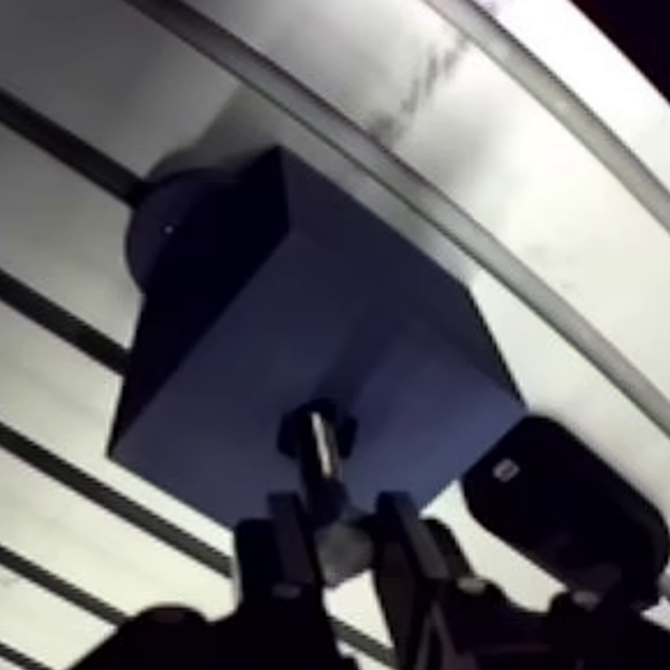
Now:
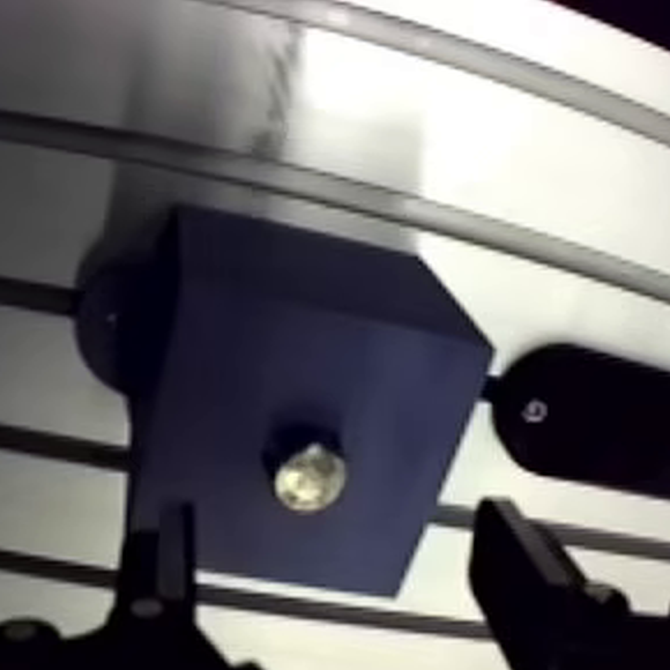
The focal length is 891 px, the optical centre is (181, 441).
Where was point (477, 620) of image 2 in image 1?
[362, 631]
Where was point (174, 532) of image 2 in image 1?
moved
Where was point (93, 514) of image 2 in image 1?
[63, 397]
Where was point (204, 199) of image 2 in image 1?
[304, 153]
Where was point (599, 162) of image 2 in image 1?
[659, 280]
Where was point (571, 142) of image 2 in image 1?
[645, 251]
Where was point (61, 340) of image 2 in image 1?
[111, 223]
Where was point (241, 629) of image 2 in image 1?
[150, 557]
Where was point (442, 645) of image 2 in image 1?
hidden
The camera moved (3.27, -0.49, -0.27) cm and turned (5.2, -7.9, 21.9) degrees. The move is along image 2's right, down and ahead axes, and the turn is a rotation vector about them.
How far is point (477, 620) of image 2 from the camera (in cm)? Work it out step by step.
Match in image 1: (362, 631)
Lens distortion: too large to triangulate
Depth by eye ≈ 33.4 cm
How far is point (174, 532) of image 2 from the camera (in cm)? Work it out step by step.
Match in image 1: it moved, so can't triangulate
Depth by eye ≈ 15.8 cm
